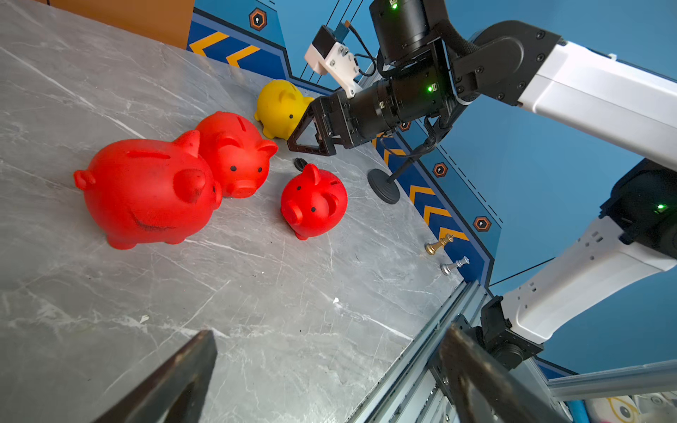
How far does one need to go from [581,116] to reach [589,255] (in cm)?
18.3

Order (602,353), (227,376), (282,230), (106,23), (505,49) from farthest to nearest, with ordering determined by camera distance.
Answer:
(602,353), (106,23), (282,230), (227,376), (505,49)

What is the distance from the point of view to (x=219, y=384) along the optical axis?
0.805 ft

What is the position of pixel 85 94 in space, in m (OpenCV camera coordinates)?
(-0.343, -0.149, 0.330)

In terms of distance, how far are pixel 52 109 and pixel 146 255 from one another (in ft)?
0.714

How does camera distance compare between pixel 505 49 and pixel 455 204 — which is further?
pixel 455 204

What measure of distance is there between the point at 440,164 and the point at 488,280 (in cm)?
36.0

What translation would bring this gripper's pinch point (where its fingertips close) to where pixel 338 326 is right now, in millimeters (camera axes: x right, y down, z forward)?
(11, 120, 267)

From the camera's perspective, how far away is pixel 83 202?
0.261 m

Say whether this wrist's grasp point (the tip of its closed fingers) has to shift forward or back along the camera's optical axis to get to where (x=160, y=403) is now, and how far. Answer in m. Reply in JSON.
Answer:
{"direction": "back", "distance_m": 0.032}

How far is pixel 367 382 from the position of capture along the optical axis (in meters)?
0.340

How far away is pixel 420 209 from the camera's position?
2.708 feet

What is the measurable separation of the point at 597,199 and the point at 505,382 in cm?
74.3

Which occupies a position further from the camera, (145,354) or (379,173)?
(379,173)

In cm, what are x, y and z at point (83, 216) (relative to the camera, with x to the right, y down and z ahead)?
(-26.7, 0.9, 25.5)

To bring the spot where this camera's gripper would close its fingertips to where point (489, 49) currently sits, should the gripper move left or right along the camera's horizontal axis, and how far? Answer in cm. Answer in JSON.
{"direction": "right", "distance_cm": 14.8}

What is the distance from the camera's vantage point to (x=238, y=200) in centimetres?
38.1

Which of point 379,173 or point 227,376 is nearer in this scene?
point 227,376

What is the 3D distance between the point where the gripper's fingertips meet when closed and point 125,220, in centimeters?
22.4

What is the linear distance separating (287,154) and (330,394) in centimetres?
40.9

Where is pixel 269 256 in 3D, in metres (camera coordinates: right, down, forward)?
(-0.093, 0.069, 0.359)

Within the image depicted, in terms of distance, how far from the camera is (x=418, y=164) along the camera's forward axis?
81.9cm

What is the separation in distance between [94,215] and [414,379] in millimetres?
474

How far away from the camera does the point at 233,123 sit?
0.319m

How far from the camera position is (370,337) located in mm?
385

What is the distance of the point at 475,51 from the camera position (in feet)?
0.741

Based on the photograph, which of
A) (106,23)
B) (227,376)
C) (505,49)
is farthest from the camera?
(106,23)
